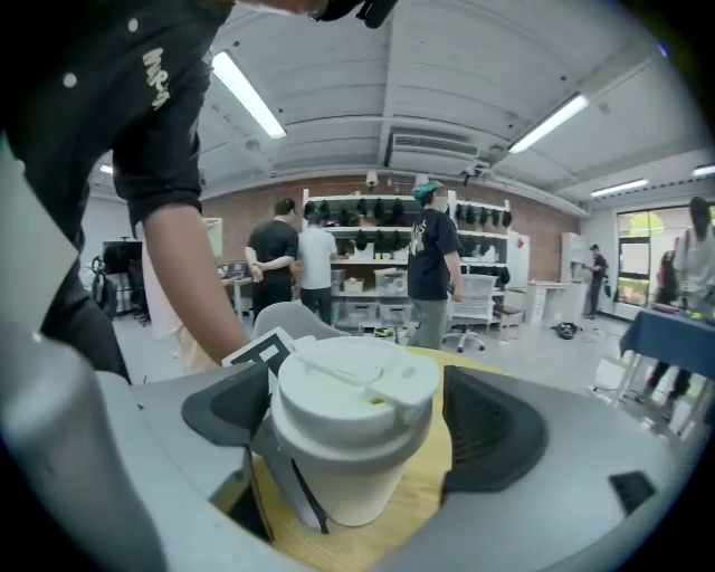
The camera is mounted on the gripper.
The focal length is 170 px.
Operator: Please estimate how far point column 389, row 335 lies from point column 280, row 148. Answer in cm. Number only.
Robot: 339
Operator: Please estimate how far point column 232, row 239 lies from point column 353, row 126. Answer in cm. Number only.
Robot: 305
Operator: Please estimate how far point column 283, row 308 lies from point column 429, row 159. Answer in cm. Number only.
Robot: 285
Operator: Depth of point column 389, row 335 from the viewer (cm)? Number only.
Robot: 208
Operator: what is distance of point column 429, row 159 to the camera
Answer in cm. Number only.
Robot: 213
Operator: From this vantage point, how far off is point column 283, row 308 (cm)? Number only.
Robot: 77
